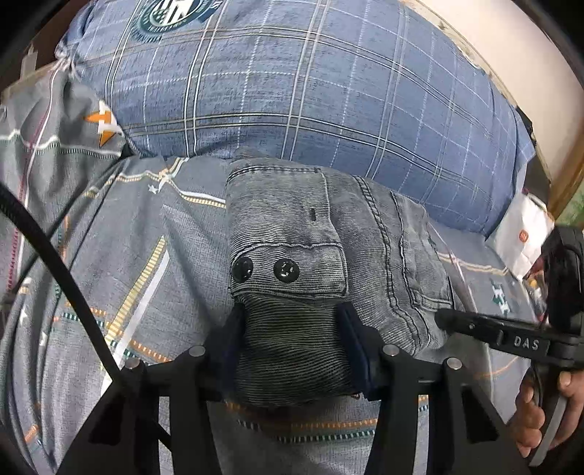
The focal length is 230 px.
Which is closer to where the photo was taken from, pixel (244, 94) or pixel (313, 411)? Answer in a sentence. Weighing pixel (244, 94) against pixel (313, 411) for camera distance, the nearer is pixel (313, 411).
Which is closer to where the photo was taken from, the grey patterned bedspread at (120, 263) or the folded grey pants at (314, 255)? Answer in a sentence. Weighing the grey patterned bedspread at (120, 263) against the folded grey pants at (314, 255) for camera distance, the nearer is the folded grey pants.
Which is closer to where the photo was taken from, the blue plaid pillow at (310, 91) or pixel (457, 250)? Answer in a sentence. Weighing the blue plaid pillow at (310, 91) against pixel (457, 250) for camera distance, the nearer is the blue plaid pillow at (310, 91).
